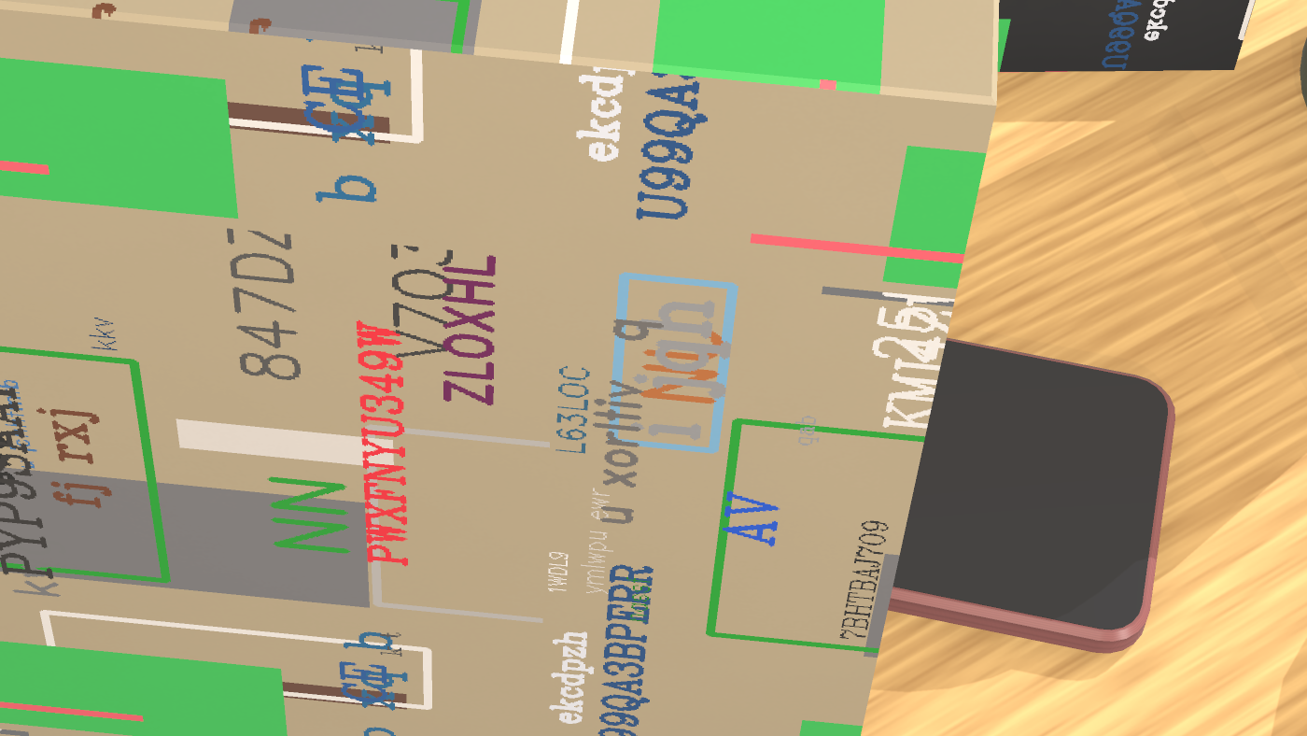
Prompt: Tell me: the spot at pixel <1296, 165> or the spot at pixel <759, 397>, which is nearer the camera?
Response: the spot at pixel <759, 397>

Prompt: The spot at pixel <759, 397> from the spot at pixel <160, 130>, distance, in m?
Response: 0.10 m

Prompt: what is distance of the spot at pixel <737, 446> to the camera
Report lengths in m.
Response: 0.47 m

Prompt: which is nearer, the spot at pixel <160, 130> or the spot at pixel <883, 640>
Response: the spot at pixel <160, 130>

